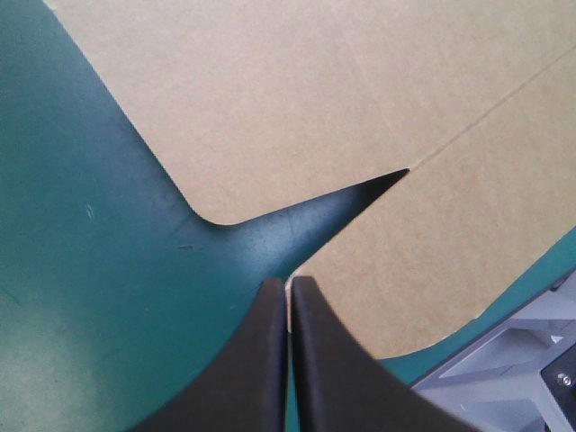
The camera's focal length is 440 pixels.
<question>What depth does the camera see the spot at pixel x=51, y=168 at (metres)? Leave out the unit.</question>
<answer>0.234</answer>
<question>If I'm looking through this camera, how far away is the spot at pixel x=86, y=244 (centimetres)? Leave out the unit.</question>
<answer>23.2</answer>
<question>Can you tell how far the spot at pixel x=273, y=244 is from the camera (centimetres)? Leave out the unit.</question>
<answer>24.6</answer>
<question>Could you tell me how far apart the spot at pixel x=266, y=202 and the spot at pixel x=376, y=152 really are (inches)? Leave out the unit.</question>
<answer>2.7</answer>
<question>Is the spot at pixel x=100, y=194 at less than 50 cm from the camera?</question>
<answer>yes</answer>
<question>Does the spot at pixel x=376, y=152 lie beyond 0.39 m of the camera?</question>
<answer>no</answer>
